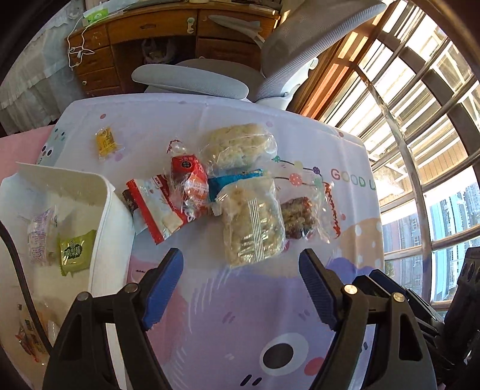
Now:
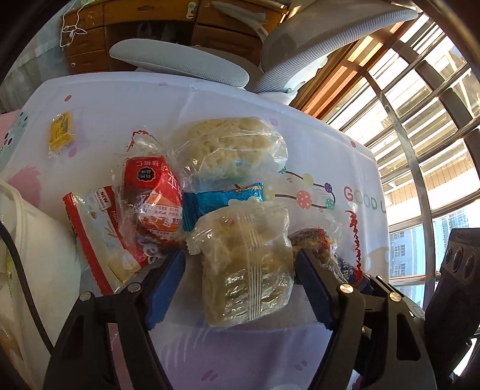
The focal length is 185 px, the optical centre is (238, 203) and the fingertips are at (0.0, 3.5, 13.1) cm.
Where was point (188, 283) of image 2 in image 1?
[214, 236]
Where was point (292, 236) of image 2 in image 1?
[284, 202]
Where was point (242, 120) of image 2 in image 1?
[244, 126]
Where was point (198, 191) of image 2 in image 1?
[217, 176]
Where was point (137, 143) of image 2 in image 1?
[175, 148]
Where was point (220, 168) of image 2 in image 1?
[231, 160]
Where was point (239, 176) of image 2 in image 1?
[245, 164]
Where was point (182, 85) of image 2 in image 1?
[197, 101]
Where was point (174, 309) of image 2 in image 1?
[203, 256]
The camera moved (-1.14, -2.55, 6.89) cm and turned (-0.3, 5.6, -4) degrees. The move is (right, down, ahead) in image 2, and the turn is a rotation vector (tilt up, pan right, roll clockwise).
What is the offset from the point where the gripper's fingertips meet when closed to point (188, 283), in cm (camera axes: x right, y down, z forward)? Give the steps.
Match in image 1: (214, 236)
Lens distortion: too large to triangulate
Depth ≈ 13.0 cm
Right of the camera ≈ -3.9 cm
Down from the camera ≈ 6.2 cm
Offset = (right, down, depth) - fingertips = (-3.9, 6.2, 13.0) - (0.0, 3.5, 13.1) = (-3.9, 2.7, -0.1) cm
Between the fingers? no
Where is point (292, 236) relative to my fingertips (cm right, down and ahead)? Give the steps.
Match in image 1: (284, 202)
Lens distortion: too large to triangulate
Depth ≈ 14.4 cm
Right of the camera ≈ 4.4 cm
Down from the camera ≈ 2.7 cm
Offset = (right, down, depth) - fingertips = (4.4, 2.7, 14.4) - (0.0, 3.5, 13.1) = (4.4, -0.8, 1.3) cm
Between the fingers? maybe
